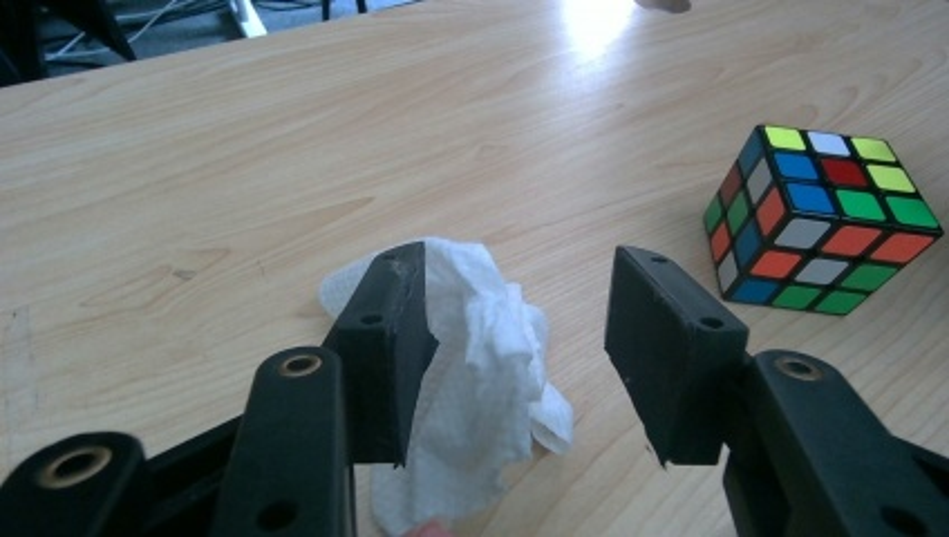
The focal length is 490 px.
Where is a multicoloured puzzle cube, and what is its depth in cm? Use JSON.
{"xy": [822, 220], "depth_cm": 17.7}
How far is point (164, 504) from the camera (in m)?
0.059
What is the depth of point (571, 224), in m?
0.246
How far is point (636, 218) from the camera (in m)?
0.250
